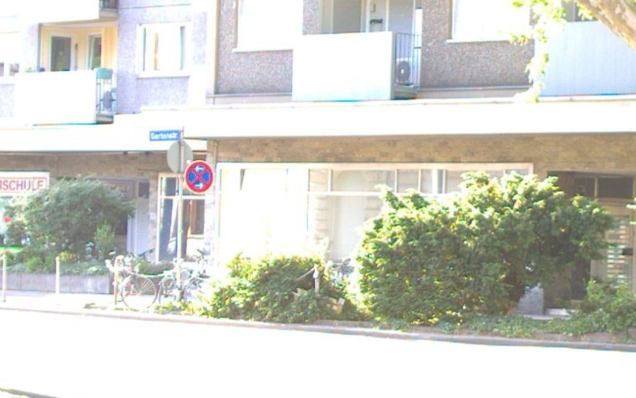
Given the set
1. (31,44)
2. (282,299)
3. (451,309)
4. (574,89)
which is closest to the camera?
(451,309)

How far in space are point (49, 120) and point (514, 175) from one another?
3204cm

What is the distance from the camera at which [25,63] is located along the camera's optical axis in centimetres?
7797

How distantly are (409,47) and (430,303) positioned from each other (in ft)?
40.5

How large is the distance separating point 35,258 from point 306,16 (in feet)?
36.4

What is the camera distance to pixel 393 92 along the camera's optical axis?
55.1m

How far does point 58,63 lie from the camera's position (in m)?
74.6

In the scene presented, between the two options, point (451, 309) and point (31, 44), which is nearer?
point (451, 309)

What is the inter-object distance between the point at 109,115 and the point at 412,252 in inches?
1139

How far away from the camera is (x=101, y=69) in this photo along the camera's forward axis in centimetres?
7185

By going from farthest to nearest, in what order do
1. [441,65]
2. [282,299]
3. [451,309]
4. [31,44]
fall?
[31,44] → [441,65] → [282,299] → [451,309]

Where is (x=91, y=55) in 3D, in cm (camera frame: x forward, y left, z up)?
(7531, 629, 394)

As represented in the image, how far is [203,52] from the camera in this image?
230 feet

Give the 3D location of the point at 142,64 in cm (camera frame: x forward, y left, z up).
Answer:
(7165, 463, 353)

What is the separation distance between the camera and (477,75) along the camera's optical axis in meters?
54.3

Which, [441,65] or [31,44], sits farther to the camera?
[31,44]

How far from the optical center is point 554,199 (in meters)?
43.9

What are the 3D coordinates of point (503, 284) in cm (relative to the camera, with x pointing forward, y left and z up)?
(4210, -290, -132)

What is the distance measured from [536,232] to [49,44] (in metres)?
35.2

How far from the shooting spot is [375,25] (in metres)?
58.1

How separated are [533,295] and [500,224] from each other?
7.25 ft

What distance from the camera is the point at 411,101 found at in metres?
53.4
